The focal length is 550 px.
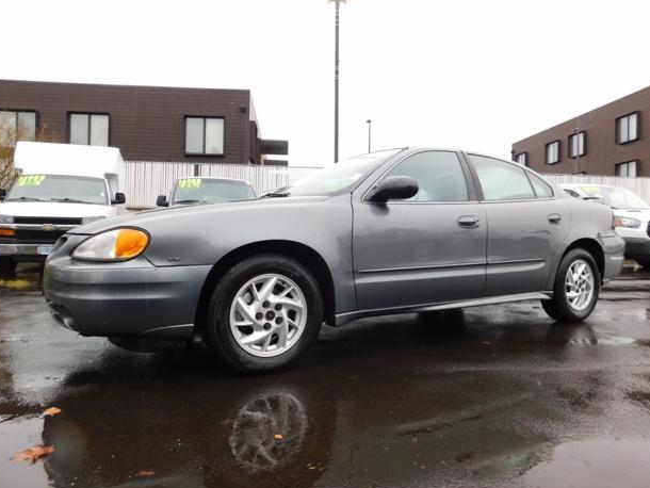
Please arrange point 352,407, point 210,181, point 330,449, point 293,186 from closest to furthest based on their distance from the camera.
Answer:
point 330,449
point 352,407
point 293,186
point 210,181

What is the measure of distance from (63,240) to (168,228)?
2.97 feet

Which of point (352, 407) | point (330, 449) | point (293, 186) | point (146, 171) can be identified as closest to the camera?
point (330, 449)

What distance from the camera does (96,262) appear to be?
322 centimetres

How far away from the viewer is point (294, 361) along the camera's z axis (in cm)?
355

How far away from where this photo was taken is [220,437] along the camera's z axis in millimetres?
2524

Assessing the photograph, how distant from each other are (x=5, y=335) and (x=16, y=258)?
13.8 feet

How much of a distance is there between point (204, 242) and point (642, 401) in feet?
8.83

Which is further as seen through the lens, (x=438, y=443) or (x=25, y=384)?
(x=25, y=384)

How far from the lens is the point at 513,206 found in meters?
4.59

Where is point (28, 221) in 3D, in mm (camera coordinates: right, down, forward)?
(-4434, -342, 8198)

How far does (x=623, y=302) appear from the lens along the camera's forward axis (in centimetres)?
654

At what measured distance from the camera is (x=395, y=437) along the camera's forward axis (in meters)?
2.57

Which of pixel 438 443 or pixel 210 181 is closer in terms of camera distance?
pixel 438 443

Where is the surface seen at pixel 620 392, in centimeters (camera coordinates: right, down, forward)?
(175, 88, 324)

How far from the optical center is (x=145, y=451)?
2.37m

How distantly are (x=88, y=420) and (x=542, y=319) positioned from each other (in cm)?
428

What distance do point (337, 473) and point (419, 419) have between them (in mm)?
714

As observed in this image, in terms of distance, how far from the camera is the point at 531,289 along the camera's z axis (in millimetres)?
4662

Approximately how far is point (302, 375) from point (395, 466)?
1.29m

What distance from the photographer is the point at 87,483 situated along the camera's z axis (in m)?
2.09

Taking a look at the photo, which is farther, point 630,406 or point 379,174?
point 379,174

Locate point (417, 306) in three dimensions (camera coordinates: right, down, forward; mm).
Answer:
(672, 455, 3995)
